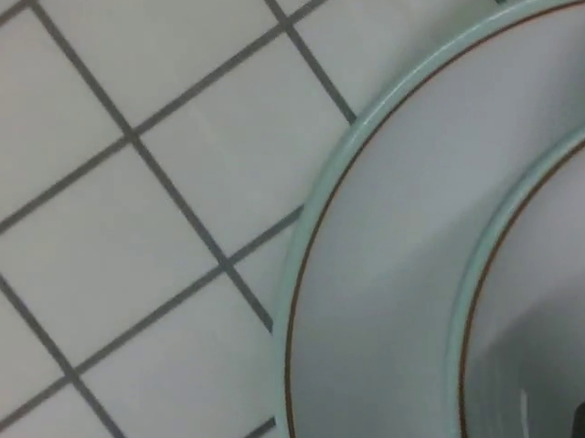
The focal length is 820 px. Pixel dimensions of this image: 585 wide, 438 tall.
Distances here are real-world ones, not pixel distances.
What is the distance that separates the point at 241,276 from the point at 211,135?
0.034 m

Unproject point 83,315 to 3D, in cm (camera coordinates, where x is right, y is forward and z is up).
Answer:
(-4.8, 19.3, -2.2)

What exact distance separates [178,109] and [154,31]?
18mm

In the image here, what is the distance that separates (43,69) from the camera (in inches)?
7.55

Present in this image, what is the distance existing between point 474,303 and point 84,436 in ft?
0.315

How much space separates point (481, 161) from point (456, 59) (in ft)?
0.076

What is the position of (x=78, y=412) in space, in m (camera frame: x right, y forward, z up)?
(-0.050, 0.194, -0.045)

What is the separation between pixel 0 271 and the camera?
0.632 feet

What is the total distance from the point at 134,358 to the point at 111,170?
44mm

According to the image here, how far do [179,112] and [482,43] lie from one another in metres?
0.069

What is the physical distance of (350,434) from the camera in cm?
18.1

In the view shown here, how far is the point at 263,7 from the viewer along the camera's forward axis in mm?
192

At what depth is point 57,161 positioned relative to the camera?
0.631 ft

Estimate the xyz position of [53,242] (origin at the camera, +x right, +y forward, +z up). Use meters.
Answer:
(-0.055, 0.193, -0.005)

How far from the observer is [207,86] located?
7.57 inches

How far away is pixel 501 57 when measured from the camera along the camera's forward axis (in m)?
0.177

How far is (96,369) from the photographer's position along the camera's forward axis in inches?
7.63

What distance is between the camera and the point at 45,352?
193 millimetres
